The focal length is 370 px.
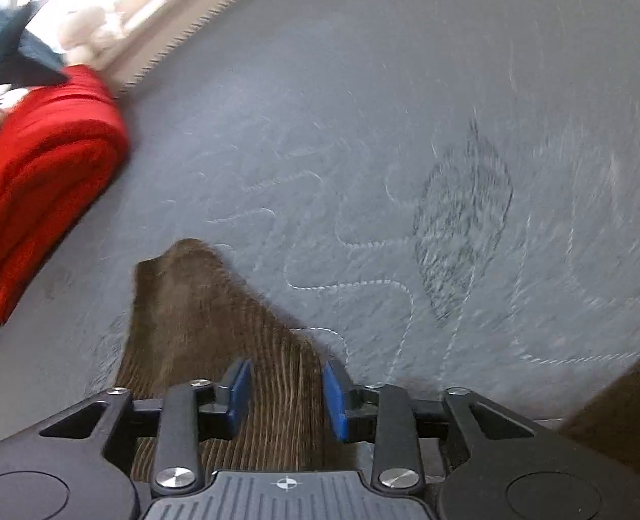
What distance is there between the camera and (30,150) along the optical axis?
517 mm

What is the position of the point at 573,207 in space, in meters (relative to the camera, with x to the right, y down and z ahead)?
(0.172, -0.037, 0.215)

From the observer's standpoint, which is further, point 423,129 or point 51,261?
point 51,261

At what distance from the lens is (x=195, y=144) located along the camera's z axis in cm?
52.1

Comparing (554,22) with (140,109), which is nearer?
(554,22)

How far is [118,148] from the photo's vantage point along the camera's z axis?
65.9 centimetres

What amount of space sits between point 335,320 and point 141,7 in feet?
4.268

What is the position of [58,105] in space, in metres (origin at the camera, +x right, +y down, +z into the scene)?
(-0.539, -0.337, 0.615)

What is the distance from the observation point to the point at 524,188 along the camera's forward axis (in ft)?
0.790

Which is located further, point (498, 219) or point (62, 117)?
point (62, 117)

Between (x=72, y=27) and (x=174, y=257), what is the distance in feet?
3.392

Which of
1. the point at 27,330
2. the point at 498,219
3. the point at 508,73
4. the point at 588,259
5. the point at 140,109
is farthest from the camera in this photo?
the point at 140,109

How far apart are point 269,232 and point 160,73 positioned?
0.824 m

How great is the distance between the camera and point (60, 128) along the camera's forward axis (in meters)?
0.559

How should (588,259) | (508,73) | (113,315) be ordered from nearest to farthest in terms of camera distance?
(588,259)
(508,73)
(113,315)

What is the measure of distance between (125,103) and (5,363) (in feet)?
2.468

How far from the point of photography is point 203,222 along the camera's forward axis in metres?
0.407

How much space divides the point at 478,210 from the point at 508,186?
0.031 m

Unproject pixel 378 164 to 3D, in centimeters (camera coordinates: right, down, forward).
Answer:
(5.1, -8.2, 32.0)

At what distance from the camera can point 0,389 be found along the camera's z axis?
1.748 ft

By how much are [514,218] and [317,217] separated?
161mm

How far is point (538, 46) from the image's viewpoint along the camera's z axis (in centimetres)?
29.5

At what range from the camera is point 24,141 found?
518 millimetres
